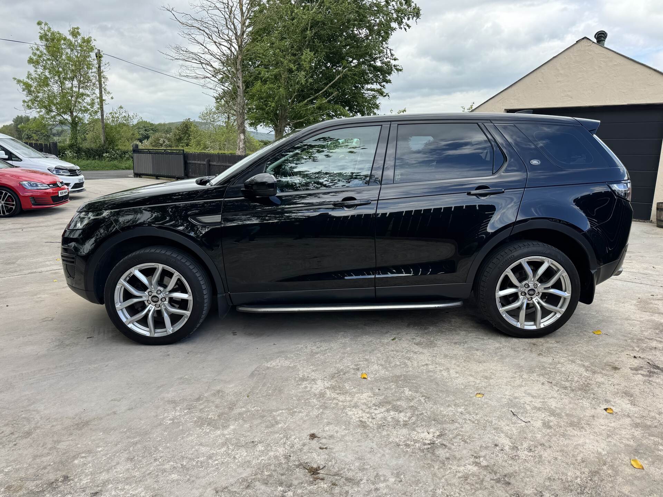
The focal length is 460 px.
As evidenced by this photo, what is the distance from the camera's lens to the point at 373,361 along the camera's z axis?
135 inches

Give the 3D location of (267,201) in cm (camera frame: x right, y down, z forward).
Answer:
(-50, -37, 360)

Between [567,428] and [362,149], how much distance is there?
2.40 metres

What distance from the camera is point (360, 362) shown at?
3.41 meters

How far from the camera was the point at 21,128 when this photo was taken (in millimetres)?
39500

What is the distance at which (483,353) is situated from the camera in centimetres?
357

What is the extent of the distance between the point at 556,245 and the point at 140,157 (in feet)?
71.2

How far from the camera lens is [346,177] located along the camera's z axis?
12.1 feet

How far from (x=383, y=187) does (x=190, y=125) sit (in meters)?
73.3

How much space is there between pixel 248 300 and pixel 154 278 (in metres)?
0.75

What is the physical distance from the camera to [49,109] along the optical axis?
37000mm

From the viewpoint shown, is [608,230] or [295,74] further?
[295,74]

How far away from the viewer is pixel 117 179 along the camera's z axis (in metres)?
21.4

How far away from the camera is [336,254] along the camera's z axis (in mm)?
3639

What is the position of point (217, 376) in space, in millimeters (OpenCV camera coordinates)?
(-800, 897, 3223)

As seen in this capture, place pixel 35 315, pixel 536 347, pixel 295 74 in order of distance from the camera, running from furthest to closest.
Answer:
pixel 295 74 → pixel 35 315 → pixel 536 347

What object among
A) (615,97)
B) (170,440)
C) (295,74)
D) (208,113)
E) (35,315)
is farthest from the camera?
(208,113)

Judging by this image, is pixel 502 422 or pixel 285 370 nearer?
pixel 502 422

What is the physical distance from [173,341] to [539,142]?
3434 mm

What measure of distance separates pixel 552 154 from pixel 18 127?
49.2 m

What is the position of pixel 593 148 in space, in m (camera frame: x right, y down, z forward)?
(2.18, -0.83, 3.82)

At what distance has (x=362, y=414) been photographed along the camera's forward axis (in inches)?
107

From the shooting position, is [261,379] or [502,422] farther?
[261,379]
